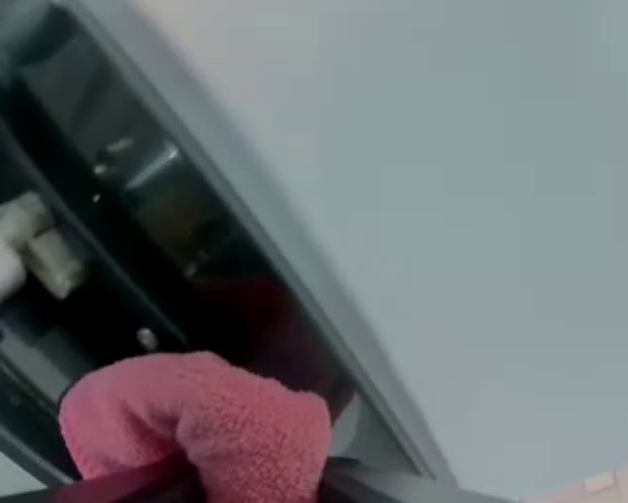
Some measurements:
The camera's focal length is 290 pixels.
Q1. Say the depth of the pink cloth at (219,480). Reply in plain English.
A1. The distance between the lens and the pink cloth at (219,480) is 63 millimetres.

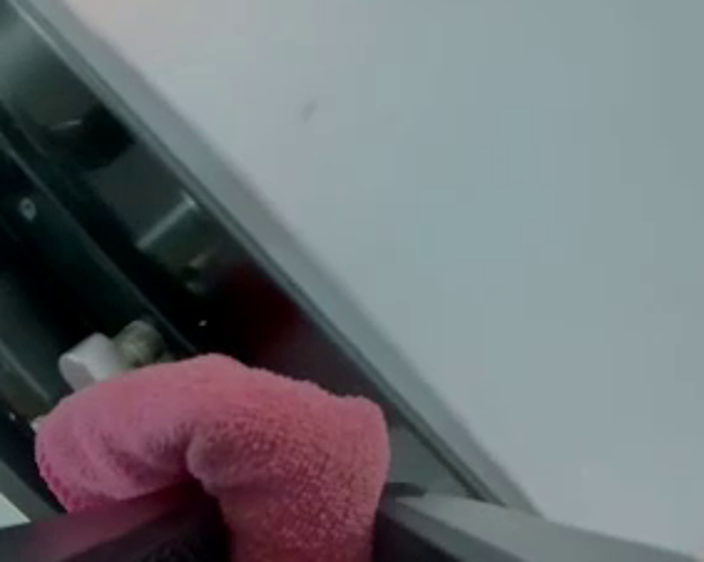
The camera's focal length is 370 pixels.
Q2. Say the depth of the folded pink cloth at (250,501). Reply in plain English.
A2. The distance between the lens and the folded pink cloth at (250,501) is 77 millimetres.

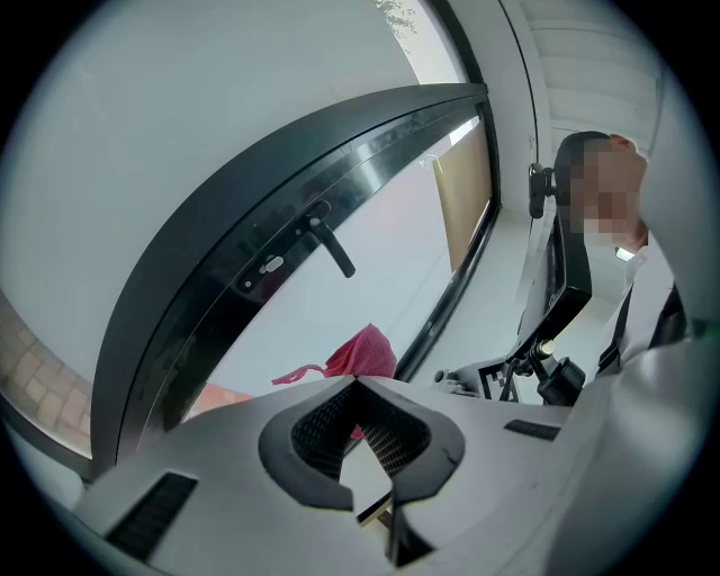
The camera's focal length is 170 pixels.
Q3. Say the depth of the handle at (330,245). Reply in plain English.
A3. The distance between the lens and the handle at (330,245) is 281 millimetres.

